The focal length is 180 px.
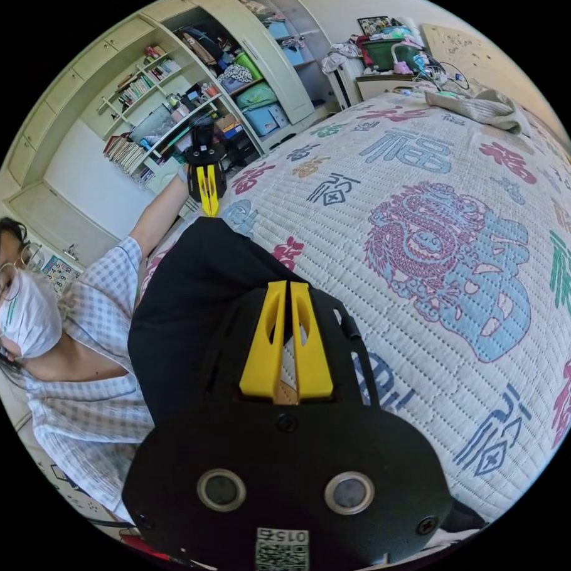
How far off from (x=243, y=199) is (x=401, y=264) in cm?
32.7

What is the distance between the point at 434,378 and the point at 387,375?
0.037 metres

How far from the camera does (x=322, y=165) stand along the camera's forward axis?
263mm

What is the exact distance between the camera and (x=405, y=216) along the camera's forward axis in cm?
15.5

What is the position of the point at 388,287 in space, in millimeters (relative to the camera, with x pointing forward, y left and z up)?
(137, -88, -2)

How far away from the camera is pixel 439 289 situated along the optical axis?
0.113m

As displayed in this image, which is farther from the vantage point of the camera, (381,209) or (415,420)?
(381,209)

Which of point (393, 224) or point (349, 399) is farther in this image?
point (393, 224)

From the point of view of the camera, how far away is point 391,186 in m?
0.179

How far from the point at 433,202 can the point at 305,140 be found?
15.59 inches

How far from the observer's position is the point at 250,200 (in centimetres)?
32.9

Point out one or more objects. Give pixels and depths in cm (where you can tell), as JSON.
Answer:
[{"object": "cluttered side table", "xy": [391, 70]}, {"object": "quilt", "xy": [441, 234], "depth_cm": 12.8}]

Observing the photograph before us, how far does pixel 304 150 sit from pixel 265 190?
0.505 ft

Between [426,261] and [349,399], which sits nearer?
[349,399]

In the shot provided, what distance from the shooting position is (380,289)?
14.0 centimetres

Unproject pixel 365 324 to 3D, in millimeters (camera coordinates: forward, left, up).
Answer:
(136, -66, -32)

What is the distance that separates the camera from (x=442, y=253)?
121 millimetres

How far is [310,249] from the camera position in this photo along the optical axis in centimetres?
19.7
